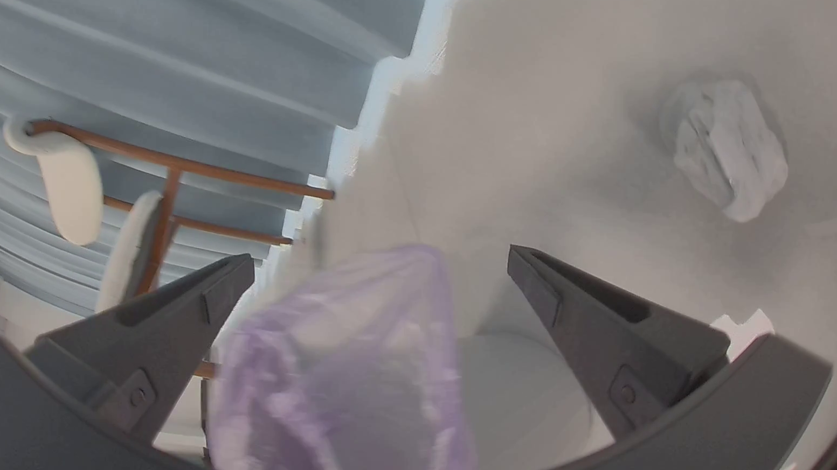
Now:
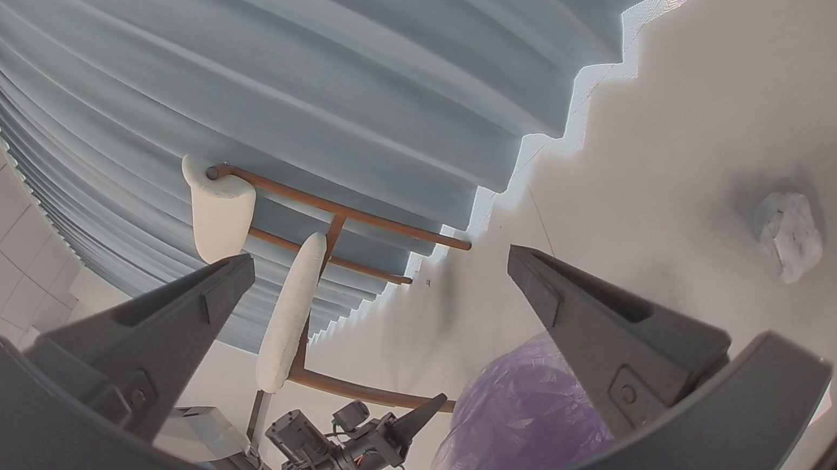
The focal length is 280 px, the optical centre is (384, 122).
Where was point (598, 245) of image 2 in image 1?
[451, 177]
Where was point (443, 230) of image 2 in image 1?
[310, 180]
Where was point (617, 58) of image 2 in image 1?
out of view
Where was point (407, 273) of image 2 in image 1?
[286, 233]
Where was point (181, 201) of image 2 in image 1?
[43, 178]
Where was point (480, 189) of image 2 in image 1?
[337, 129]
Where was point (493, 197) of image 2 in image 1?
[349, 136]
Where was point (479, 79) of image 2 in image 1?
out of view
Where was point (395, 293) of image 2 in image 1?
[280, 256]
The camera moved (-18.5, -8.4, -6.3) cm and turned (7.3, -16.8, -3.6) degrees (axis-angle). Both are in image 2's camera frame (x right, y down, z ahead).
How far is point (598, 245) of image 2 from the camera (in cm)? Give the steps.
In image 1: (451, 177)
Lens distortion: too large to triangulate
Depth ≈ 40.0 cm
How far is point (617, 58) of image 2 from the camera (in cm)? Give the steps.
In image 1: out of view, so can't triangulate
Depth ≈ 46.3 cm
